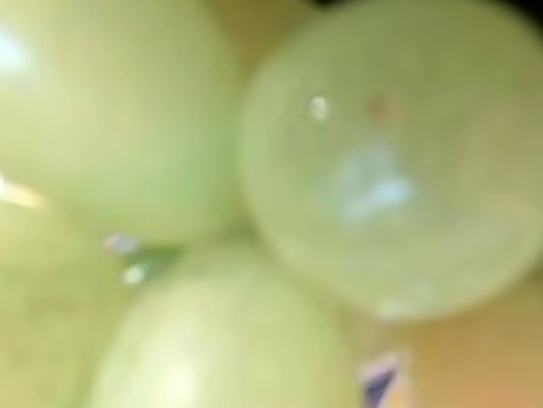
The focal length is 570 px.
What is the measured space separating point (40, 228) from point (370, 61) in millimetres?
38

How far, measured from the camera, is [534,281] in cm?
6.7

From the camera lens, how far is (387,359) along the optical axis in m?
0.07

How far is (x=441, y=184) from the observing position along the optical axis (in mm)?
52

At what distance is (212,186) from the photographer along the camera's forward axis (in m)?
0.06

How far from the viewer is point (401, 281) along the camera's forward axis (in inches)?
2.12

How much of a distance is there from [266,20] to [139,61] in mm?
19

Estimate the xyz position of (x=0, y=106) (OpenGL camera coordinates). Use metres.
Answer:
(-0.026, 0.009, -0.061)

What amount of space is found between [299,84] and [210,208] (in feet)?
0.05

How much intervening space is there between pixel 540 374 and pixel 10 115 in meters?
0.06

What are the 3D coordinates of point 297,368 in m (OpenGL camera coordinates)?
(0.003, -0.017, -0.056)

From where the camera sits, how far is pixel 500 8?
55mm

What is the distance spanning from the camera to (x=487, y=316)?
6.7 centimetres

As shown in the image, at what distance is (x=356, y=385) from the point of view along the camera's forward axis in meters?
0.06

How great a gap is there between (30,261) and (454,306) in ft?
0.14

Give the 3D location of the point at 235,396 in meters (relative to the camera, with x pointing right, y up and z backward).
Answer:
(-0.004, -0.018, -0.053)

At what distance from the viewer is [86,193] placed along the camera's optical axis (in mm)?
62
